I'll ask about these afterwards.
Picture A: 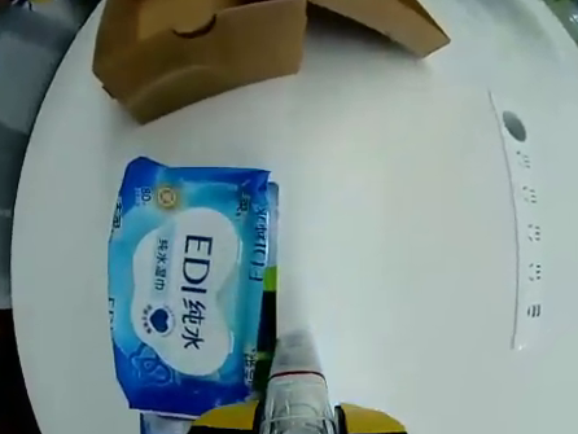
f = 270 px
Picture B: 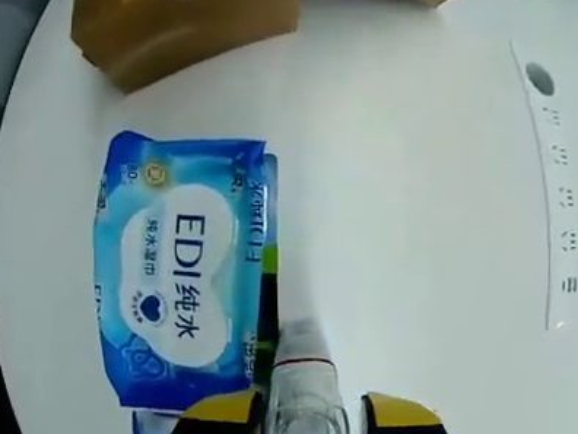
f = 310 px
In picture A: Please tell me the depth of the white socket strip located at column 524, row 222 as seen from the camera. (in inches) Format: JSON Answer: {"result_in": 8.4}
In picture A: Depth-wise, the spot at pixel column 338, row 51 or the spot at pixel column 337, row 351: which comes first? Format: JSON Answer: {"result": "spot at pixel column 337, row 351"}
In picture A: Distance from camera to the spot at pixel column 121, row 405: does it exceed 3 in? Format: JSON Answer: {"result": true}
